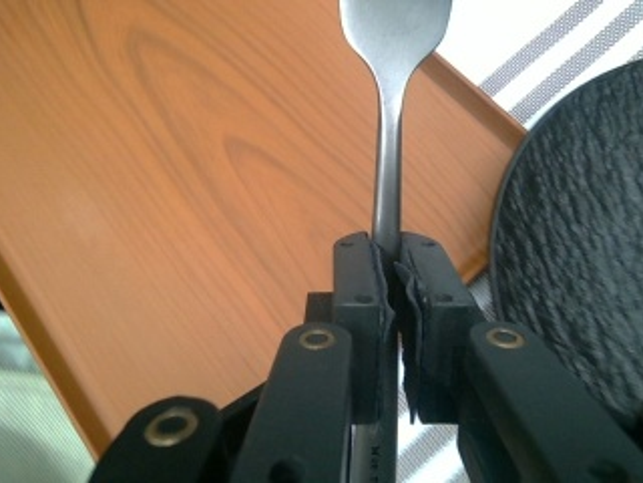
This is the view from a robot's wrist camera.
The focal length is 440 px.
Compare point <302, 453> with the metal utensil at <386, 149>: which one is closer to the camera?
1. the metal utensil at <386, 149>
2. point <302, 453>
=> 2
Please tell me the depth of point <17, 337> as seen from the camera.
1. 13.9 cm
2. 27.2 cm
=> 2
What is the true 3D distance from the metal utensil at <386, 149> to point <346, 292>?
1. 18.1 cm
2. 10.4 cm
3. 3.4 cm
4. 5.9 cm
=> 3
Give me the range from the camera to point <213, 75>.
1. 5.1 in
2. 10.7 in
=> 2
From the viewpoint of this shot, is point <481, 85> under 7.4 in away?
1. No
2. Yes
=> 1
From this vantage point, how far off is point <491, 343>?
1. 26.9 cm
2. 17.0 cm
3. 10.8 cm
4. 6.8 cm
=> 4
